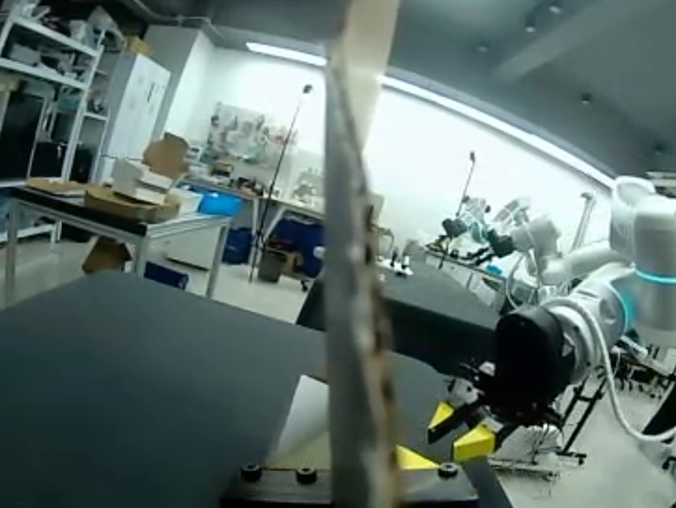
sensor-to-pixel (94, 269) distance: 1.72 m.
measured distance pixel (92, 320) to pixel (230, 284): 2.93 m.
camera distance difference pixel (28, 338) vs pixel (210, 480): 0.09 m.
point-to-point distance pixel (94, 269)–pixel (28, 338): 1.59 m.
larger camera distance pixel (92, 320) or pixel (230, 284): Pixel (230, 284).
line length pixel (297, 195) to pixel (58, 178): 2.80 m.
